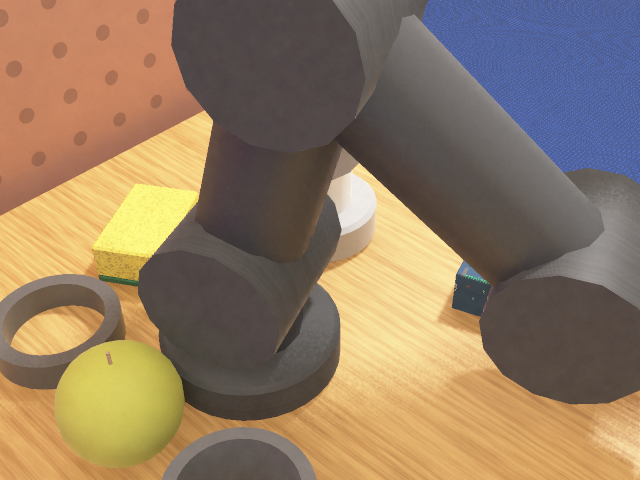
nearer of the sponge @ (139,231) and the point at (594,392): The point at (594,392)
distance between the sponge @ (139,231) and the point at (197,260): 19.8 centimetres
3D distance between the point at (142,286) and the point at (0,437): 15.3 centimetres
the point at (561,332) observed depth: 47.8 centimetres
